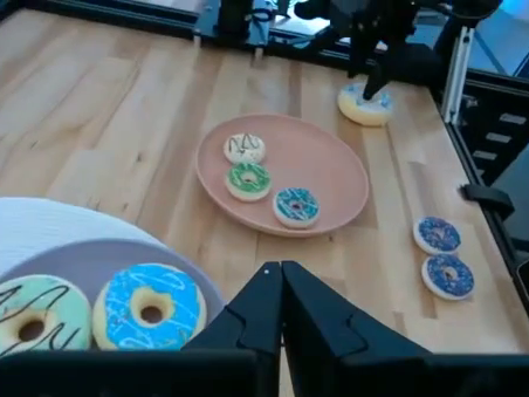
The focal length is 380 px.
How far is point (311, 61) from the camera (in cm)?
66.4
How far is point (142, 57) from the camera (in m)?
0.589
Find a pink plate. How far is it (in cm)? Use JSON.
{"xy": [309, 162], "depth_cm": 46.7}
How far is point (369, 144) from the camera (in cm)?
52.6
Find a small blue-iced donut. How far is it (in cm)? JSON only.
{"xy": [447, 274], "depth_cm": 37.3}
